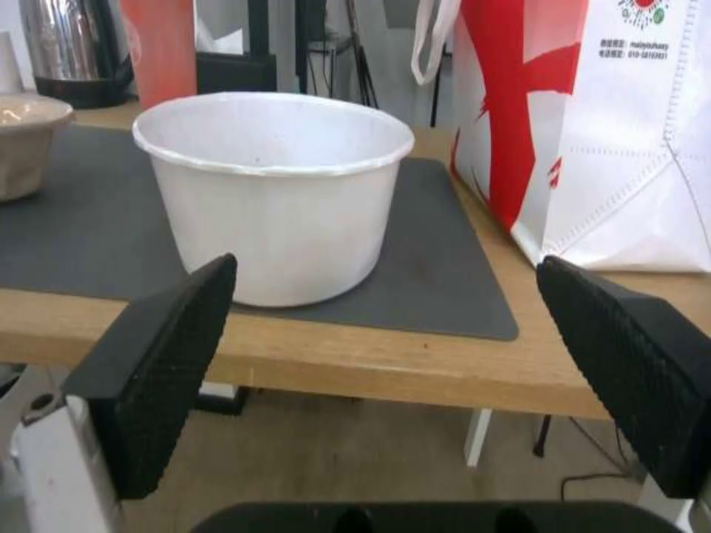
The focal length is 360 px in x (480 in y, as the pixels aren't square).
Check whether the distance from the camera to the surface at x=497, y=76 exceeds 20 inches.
no
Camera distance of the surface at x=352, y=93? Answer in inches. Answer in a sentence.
From the lens, the surface at x=352, y=93 is about 125.9 inches away.
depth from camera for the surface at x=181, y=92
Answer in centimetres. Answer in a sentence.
The camera sees the surface at x=181, y=92 at a depth of 43.1 centimetres.
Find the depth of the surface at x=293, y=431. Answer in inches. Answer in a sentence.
The z-distance from the camera to the surface at x=293, y=431 is 48.5 inches.
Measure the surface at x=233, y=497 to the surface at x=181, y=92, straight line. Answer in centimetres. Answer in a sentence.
The surface at x=181, y=92 lies at a distance from the surface at x=233, y=497 of about 91.1 centimetres.
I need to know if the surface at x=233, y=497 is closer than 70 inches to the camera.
yes
